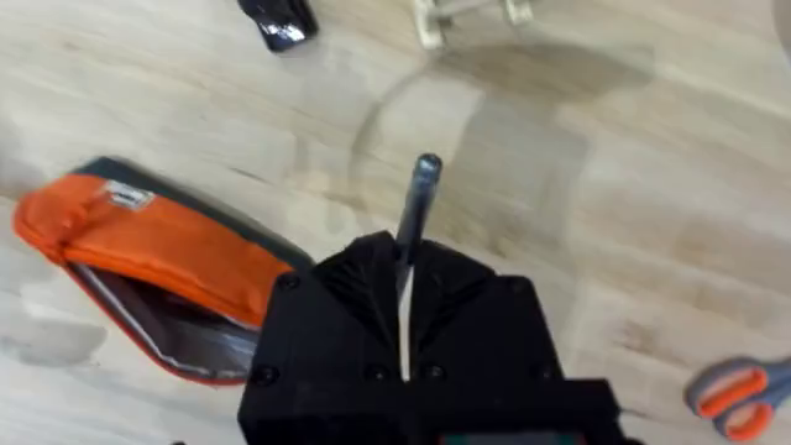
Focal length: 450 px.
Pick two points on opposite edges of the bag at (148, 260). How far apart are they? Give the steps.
Physical size ≈ 12.2 cm
Endpoints: (114, 320), (188, 190)
Apparent size = √((188 - 114)² + (320 - 190)²) = 150 px
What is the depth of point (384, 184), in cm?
38.0
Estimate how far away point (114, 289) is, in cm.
31.7
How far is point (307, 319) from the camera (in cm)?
15.0
